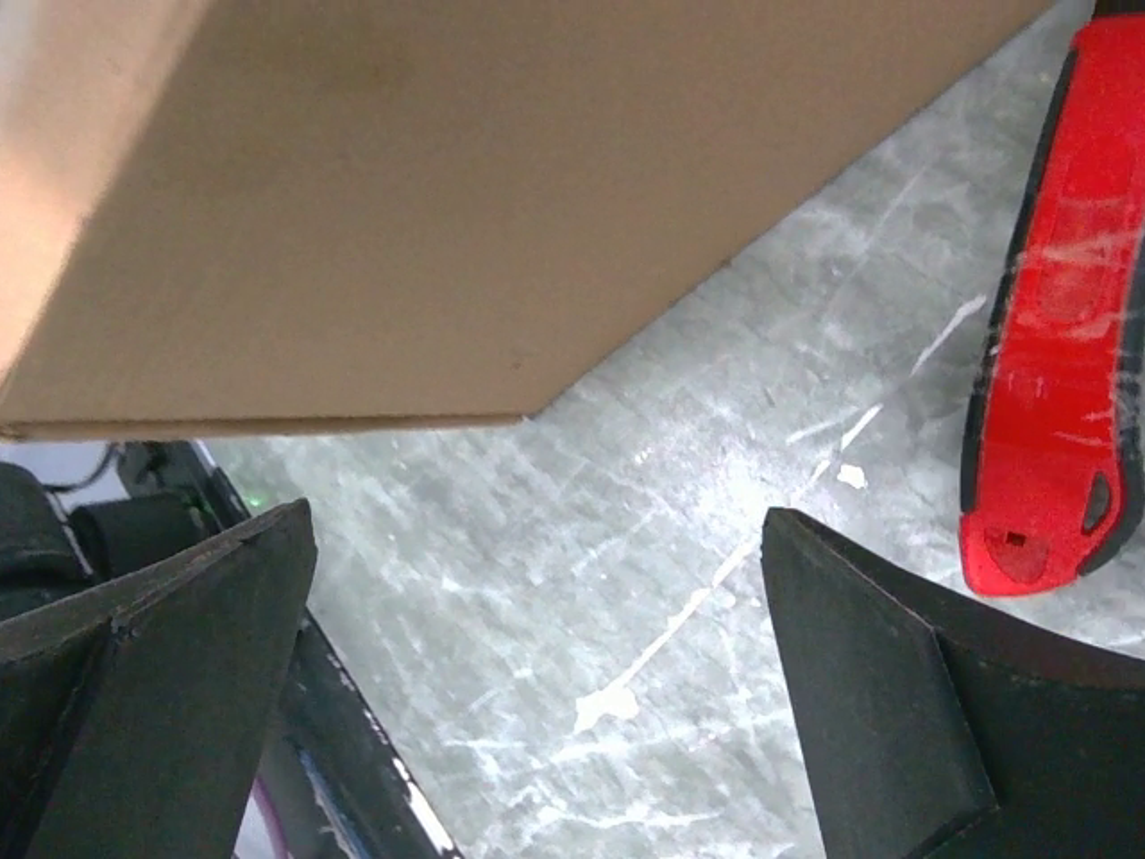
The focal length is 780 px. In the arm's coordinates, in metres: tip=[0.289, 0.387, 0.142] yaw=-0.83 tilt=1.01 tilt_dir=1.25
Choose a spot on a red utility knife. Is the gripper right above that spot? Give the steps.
Red utility knife: pixel (1052, 466)
Spot straight below the gripper: (795, 472)
Gap right in the image ≈ 0.073 m
Gap up in the image ≈ 0.008 m
Image right, in the arm's axes = (cos(yaw), sin(yaw)) = (cos(-0.83), sin(-0.83)) = (0.675, -0.738)
Image up, in the arm's axes = (-sin(yaw), cos(yaw)) = (0.738, 0.675)
Move = gap right · image right + gap up · image up = 0.073 · (0.675, -0.738) + 0.008 · (0.738, 0.675) = (0.055, -0.048) m
New position = tip + move = (0.289, 0.387) + (0.055, -0.048) = (0.344, 0.339) m
Length of the move = √(0.055² + (-0.048)²) = 0.073 m
Lined up (within 0.02 m)? 0.073 ≥ 0.02, so no
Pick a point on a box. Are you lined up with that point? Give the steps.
Box: pixel (305, 215)
Spot straight below the gripper: (795, 472)
Gap right in the image ≈ -0.037 m
Gap up in the image ≈ 0.059 m
Image right, in the arm's axes = (cos(yaw), sin(yaw)) = (cos(-0.83), sin(-0.83)) = (0.675, -0.738)
Image up, in the arm's axes = (-sin(yaw), cos(yaw)) = (0.738, 0.675)
Move = gap right · image right + gap up · image up = -0.037 · (0.675, -0.738) + 0.059 · (0.738, 0.675) = (0.019, 0.067) m
New position = tip + move = (0.289, 0.387) + (0.019, 0.067) = (0.308, 0.454) m
Length of the move = √(0.019² + 0.067²) = 0.070 m
Lined up (within 0.02 m)? 0.070 ≥ 0.02, so no
